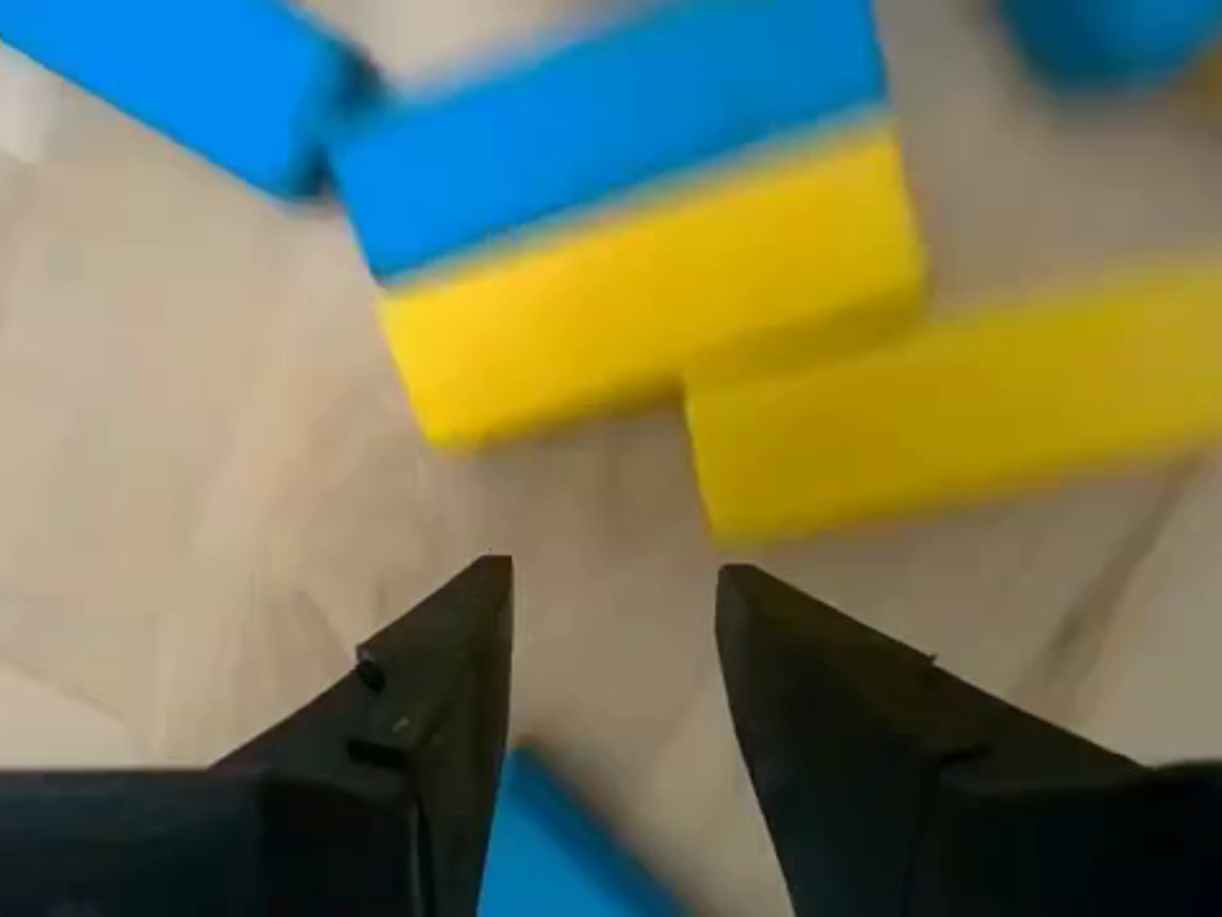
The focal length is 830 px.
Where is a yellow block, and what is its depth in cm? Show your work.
Position in the image: (1083, 380)
Endpoints: (962, 322), (1001, 494)
Size in pixels = √((1001 − 962)² + (494 − 322)²) = 176 px
Actual size ≈ 2.6 cm
Depth = focal length × actual size / size in pixels = 830 × 2.6 / 176 = 12.3 cm
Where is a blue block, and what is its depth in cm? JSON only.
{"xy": [235, 77], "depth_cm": 11.7}
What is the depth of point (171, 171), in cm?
13.5
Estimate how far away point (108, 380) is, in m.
0.144
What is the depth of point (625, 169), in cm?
11.4
